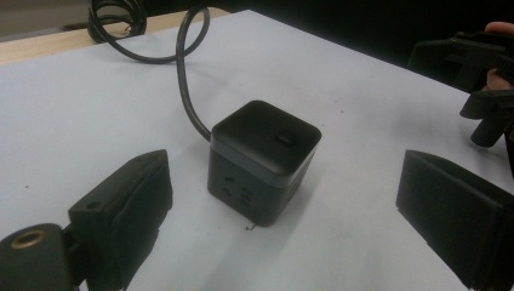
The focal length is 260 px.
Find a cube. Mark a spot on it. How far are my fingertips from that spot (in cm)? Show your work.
Where the fingertips would meet: pixel (279, 163), depth ~ 11.4 cm
Cube: pixel (261, 159), depth ~ 15.4 cm
Ahead = object depth - fingertip depth = 15.4 - 11.4 = 4.0 cm
Right of the fingertips ~ -0.7 cm
Down from the fingertips ~ 0.1 cm
Straight-line distance = sqrt(ahead**2 + right**2 + down**2) = sqrt(4.0**2 + (-0.7)**2 + 0.1**2) = 4.1 cm
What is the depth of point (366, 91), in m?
0.377
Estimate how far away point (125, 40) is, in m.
0.360
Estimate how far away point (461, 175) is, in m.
0.066
